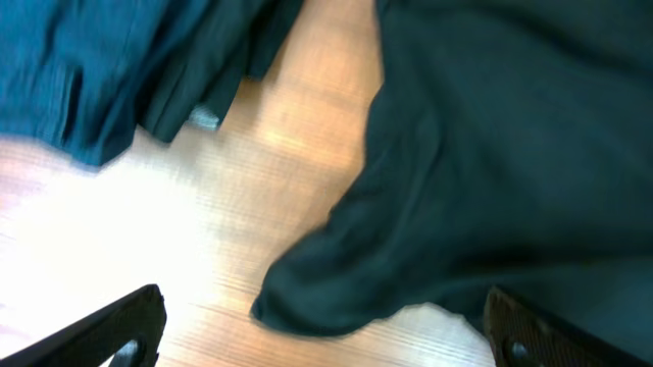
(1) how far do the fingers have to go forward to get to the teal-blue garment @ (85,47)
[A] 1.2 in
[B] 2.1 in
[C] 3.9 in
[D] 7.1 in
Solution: [C]
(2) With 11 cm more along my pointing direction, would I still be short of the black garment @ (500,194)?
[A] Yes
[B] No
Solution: [A]
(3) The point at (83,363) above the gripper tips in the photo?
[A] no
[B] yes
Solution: [A]
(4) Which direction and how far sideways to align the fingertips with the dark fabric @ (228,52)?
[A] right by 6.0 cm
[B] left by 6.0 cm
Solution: [B]
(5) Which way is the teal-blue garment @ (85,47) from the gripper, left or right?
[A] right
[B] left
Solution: [B]
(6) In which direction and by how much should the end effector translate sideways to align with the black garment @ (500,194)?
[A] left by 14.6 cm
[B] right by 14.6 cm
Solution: [B]
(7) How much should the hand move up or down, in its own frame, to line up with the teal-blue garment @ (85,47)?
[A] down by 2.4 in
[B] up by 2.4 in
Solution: [B]
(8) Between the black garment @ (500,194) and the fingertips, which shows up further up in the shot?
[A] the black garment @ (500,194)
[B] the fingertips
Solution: [A]
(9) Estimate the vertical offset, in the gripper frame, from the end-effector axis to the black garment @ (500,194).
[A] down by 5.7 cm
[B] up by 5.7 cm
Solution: [A]
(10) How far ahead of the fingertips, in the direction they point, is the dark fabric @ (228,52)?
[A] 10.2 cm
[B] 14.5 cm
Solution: [B]
